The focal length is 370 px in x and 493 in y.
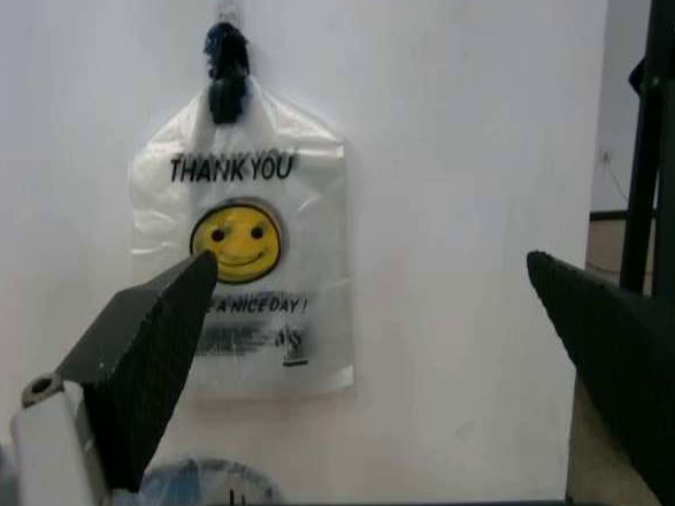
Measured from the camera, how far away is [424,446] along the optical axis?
61.8 cm

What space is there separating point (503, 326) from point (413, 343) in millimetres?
141

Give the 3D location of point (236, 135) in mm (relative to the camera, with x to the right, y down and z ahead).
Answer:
(-145, -127, 532)

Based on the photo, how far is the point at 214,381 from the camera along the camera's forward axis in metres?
0.571

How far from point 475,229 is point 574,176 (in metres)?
0.152

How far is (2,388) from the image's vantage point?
0.610 m

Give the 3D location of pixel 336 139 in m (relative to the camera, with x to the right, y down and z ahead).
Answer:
(-0.001, -0.119, 0.525)

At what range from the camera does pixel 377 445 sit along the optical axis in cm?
61.8

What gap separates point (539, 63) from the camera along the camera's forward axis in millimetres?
519

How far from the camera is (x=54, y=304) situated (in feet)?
1.913

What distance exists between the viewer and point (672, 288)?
0.805 m

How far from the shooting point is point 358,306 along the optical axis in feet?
1.892

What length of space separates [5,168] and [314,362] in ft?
1.692

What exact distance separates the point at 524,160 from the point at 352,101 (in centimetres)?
25.8

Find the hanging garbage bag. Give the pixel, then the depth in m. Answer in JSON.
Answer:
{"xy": [244, 262], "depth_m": 0.544}

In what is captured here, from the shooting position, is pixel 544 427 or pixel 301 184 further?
pixel 544 427

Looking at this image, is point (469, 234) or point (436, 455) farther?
point (436, 455)
